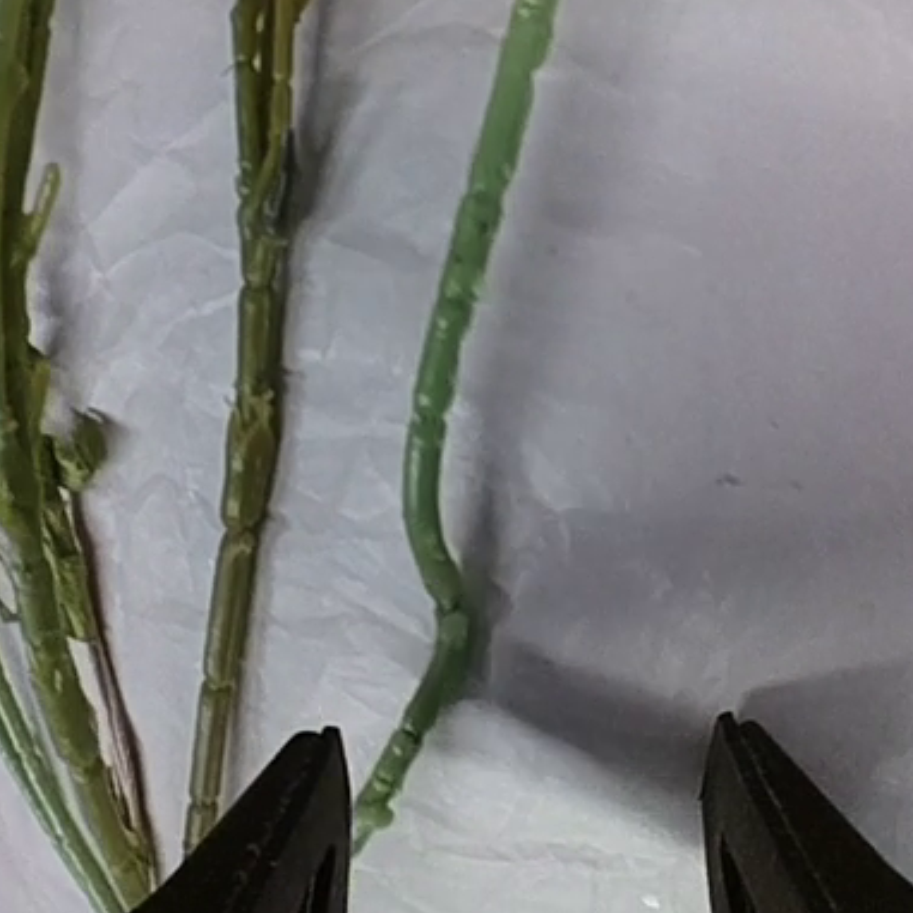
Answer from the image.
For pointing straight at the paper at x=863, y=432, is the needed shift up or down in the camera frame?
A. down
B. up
B
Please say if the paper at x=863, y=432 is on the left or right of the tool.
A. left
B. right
B
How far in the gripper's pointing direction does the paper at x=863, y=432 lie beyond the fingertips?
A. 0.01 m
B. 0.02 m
A
